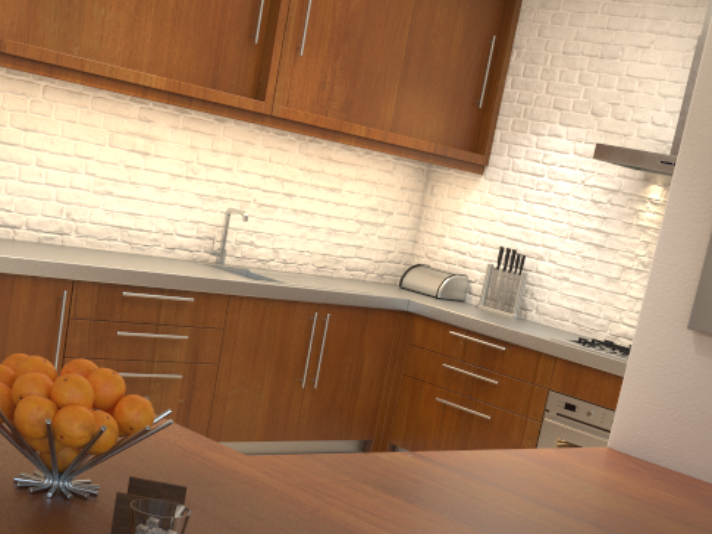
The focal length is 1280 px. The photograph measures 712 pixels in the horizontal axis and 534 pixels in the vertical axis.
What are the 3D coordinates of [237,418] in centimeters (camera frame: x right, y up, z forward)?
(-61, -77, 654)

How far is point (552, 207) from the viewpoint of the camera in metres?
7.35

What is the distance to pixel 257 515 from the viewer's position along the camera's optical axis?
7.56 ft

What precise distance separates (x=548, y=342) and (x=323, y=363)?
1.21 metres

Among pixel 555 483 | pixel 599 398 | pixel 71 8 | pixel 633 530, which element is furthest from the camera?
pixel 599 398

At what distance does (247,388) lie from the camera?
6.55 m

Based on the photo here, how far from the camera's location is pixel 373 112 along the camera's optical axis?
23.1 ft

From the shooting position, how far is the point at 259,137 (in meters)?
7.10

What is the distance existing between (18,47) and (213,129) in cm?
147

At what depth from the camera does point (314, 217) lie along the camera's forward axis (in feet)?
24.5

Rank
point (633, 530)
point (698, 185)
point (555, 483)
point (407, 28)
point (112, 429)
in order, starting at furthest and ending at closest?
point (407, 28) > point (698, 185) > point (555, 483) > point (633, 530) > point (112, 429)

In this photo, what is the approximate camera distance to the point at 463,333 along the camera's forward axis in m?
6.94

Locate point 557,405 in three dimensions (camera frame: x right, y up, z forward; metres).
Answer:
(1.02, -0.69, 6.45)

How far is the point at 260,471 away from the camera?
2635 mm

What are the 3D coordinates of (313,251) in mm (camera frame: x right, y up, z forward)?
(-241, 78, 7512)

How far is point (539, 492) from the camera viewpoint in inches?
116

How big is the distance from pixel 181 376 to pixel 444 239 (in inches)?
90.3

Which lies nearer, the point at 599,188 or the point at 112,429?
the point at 112,429

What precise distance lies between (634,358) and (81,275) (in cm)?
289

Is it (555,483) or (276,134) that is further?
(276,134)

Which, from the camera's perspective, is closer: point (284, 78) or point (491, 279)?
point (284, 78)

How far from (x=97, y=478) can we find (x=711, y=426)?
1842 millimetres

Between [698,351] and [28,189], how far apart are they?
369 centimetres
